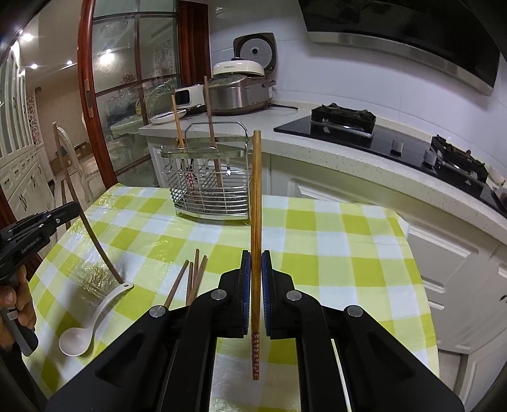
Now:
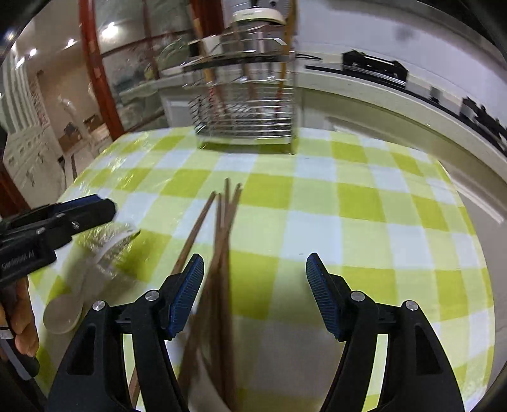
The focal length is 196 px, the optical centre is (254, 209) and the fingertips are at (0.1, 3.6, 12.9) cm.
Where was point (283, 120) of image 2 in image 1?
[241, 202]
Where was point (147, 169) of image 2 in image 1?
[136, 231]
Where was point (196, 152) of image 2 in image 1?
[175, 220]
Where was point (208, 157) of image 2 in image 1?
[184, 226]
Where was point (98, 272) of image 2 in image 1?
[104, 314]
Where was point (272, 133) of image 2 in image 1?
[233, 212]
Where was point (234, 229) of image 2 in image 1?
[199, 290]
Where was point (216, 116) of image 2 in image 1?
[189, 196]
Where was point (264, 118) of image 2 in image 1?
[226, 201]
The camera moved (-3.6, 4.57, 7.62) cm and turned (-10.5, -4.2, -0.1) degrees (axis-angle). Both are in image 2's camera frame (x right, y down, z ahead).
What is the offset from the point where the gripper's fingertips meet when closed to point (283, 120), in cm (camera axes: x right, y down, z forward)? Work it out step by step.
In image 1: (241, 202)
Lens distortion: too large to triangulate
Depth ≈ 24.0 cm
Right of the camera ≈ 3.8 cm
Down from the camera ≈ -11.9 cm
From the fingertips = (right, down, depth) - fingertips = (3.8, -11.9, 24.0) - (0.1, 3.6, 12.9) = (3.7, -15.5, 11.1) cm
Would closing now pinch that exact spot? no
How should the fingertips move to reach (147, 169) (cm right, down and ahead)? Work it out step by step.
In image 1: (136, 231)
Lens distortion: too large to triangulate
Depth ≈ 29.2 cm
Right of the camera ≈ -18.1 cm
Down from the camera ≈ -6.8 cm
From the fingertips = (right, down, depth) - fingertips = (-18.1, -6.8, 29.2) - (0.1, 3.6, 12.9) = (-18.2, -10.4, 16.3) cm
Would closing now pinch that exact spot? no
